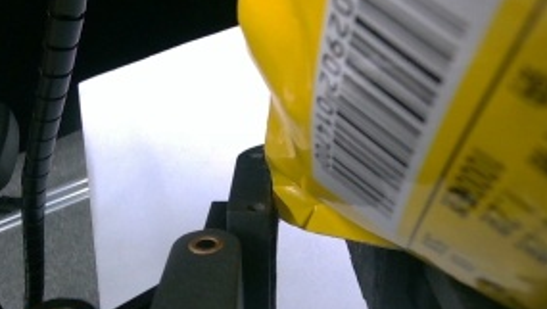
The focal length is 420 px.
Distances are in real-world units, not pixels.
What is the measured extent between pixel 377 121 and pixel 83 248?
3.571 feet

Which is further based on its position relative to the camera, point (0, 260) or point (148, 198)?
point (0, 260)

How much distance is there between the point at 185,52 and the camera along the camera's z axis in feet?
1.235

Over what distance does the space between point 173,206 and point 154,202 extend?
14 mm

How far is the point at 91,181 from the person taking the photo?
0.288 meters

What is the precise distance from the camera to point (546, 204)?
0.191ft

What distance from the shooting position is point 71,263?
3.257 feet

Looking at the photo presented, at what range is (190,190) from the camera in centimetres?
26.7

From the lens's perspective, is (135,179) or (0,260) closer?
(135,179)

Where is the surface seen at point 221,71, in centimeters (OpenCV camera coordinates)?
(-4.3, -6.8, 34.8)

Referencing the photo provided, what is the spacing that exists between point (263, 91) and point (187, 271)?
26.5cm

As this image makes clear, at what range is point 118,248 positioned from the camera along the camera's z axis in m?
0.246

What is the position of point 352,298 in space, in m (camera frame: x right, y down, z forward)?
(0.038, 0.070, 0.203)

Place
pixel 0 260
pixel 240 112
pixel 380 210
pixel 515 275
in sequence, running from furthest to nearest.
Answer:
pixel 0 260 → pixel 240 112 → pixel 380 210 → pixel 515 275

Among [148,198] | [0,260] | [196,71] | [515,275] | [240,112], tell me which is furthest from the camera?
[0,260]

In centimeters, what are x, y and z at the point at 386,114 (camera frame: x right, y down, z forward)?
(1.9, -0.7, 6.9)

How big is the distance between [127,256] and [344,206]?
0.183 meters

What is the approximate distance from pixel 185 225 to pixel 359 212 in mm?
175

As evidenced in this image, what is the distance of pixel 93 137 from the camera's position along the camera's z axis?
31.9 centimetres

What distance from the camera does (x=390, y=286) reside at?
0.273 feet

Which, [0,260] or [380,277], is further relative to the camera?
[0,260]

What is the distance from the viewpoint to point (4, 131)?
24.4 centimetres
